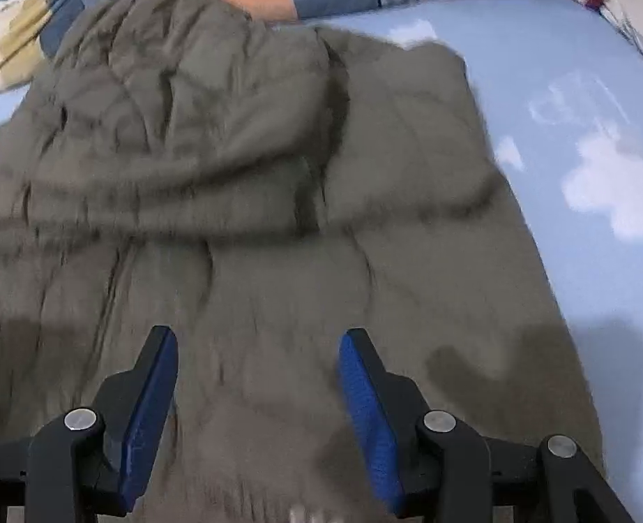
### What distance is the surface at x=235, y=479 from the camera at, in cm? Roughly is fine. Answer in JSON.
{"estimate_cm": 18}

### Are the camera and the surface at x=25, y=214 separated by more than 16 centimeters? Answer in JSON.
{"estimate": true}

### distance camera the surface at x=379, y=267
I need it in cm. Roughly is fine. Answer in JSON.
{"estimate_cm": 24}

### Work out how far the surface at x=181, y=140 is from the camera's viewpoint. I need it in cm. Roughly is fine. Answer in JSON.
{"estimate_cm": 25}

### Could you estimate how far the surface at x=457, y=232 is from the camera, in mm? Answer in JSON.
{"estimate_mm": 252}

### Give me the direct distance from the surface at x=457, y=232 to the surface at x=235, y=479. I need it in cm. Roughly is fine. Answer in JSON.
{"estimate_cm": 18}

